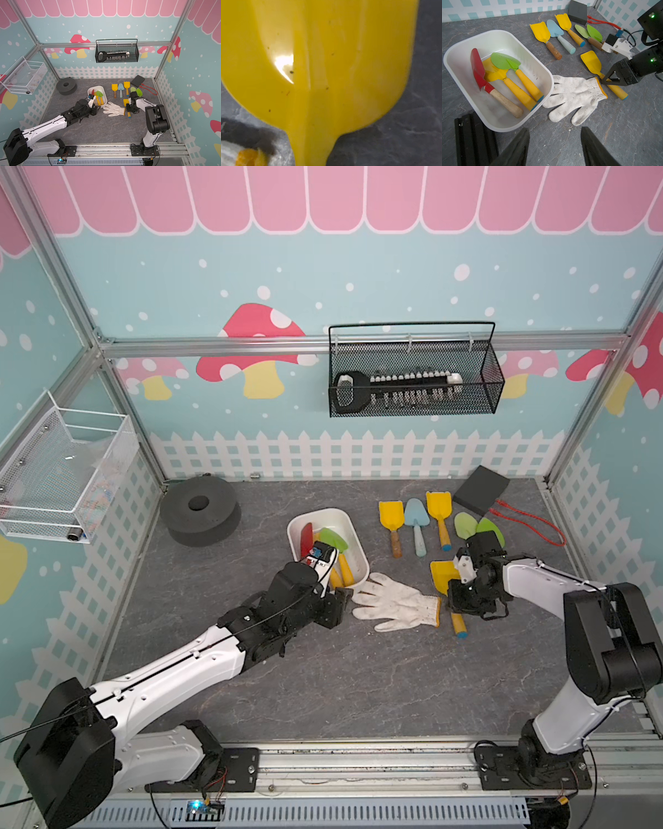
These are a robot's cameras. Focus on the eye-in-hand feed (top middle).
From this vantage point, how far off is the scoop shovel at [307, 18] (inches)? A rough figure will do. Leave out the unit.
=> 3
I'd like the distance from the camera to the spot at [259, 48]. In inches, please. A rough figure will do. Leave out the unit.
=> 3
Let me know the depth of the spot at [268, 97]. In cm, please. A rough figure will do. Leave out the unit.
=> 8
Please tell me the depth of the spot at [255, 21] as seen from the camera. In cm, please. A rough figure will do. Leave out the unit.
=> 8
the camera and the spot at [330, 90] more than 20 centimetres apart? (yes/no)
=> no
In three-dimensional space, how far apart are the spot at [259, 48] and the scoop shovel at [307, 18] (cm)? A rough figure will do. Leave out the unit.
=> 2
